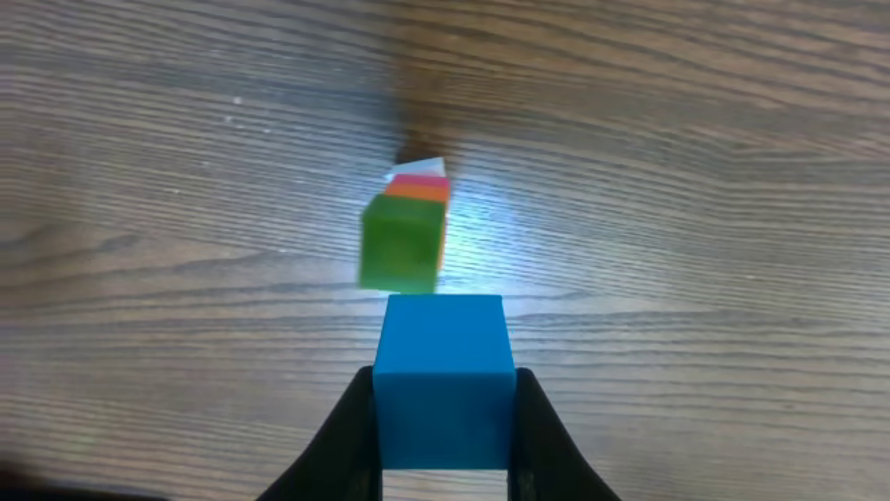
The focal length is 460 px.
### Judging by the image, how wide do you think the blue cube at (442, 366) is?
3cm

### Longest side of the blue cube at (442, 366) — how long?
4cm

### In this picture, how far from the camera is the blue cube at (442, 366)?
9cm

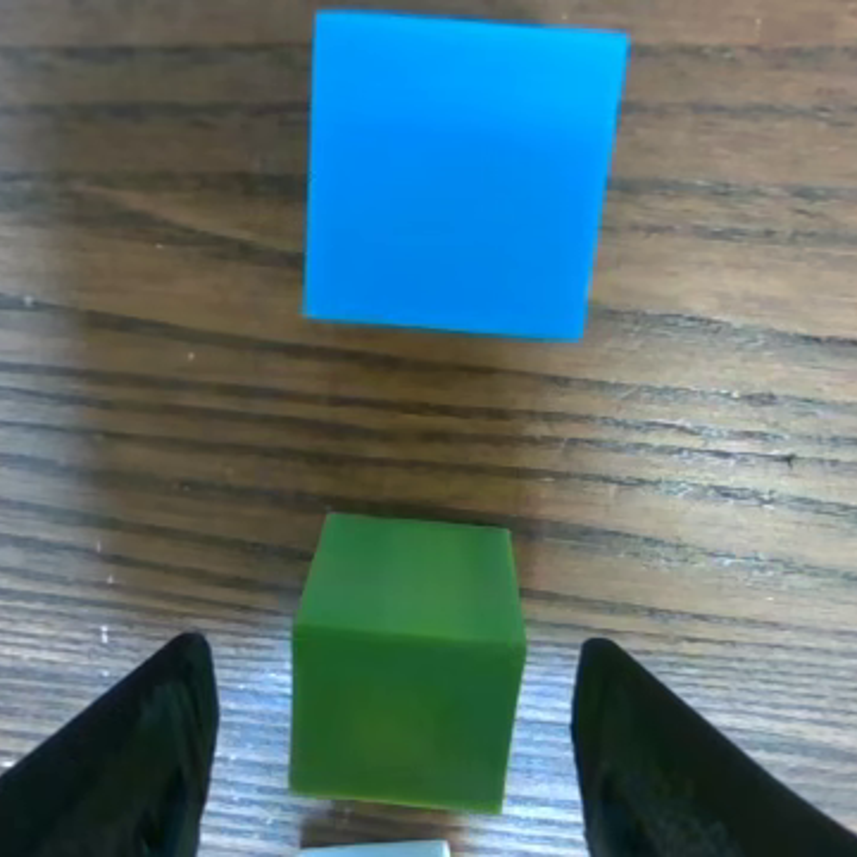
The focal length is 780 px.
### Longest side of the green cube at (410, 627) — how long?
3cm

### In this picture, how far from the camera is the green cube at (410, 627)?
8cm

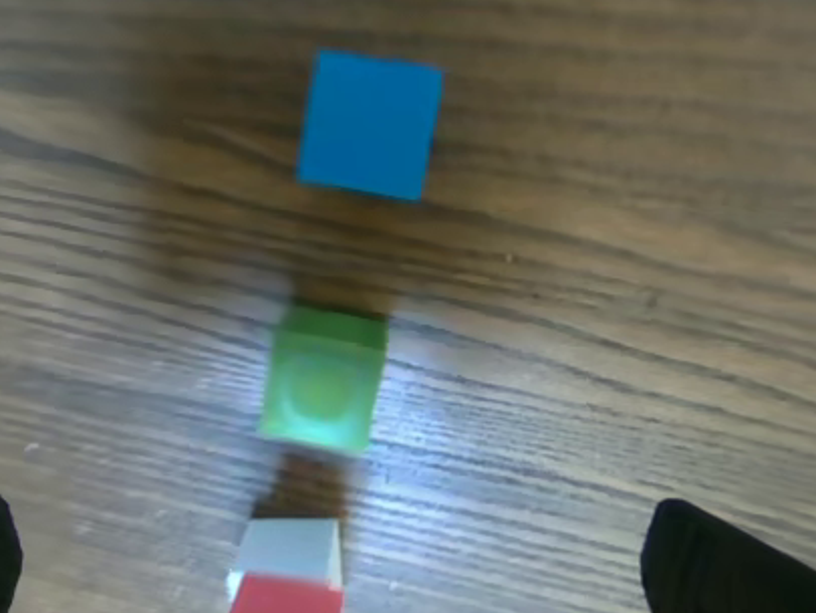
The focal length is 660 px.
### In this picture, how far from the camera is the green cube at (331, 343)?
15cm

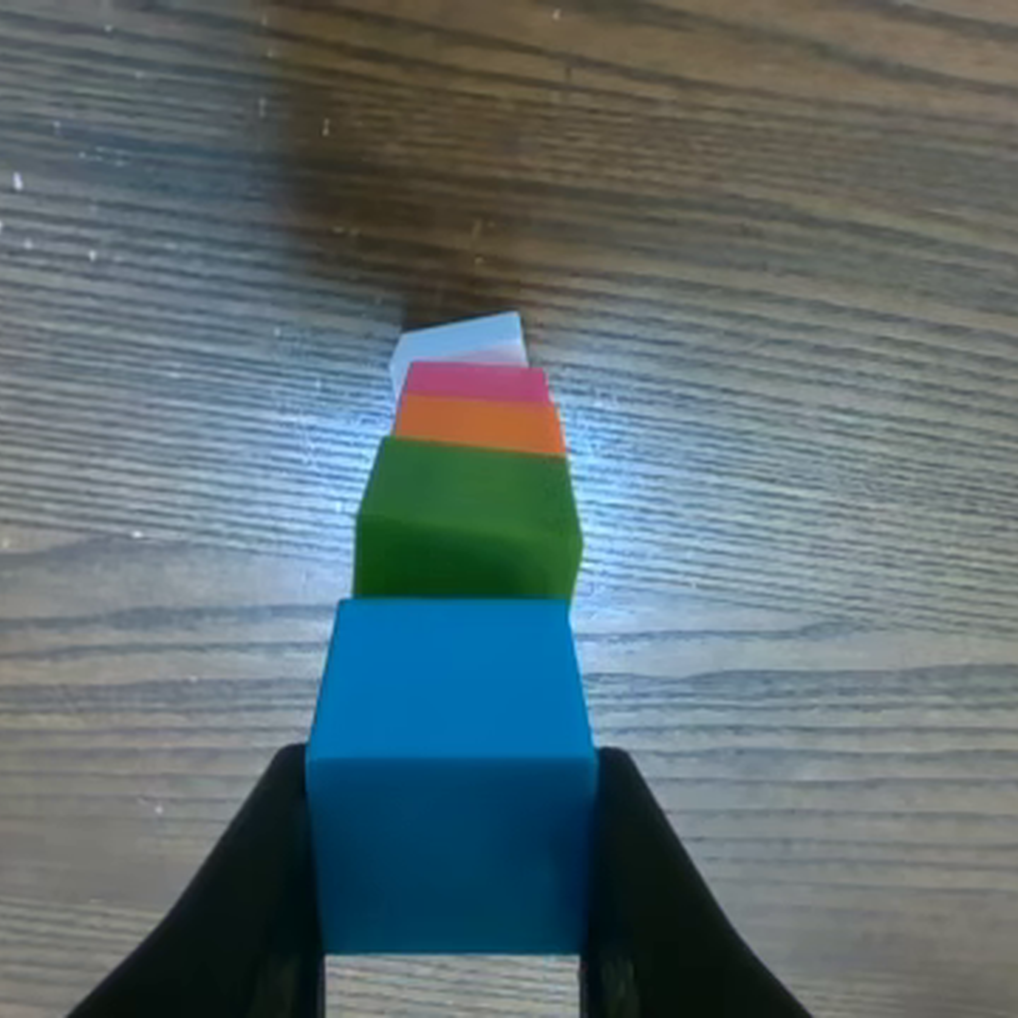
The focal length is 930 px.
### In this picture, how far from the camera is the green cube at (467, 513)?
11cm

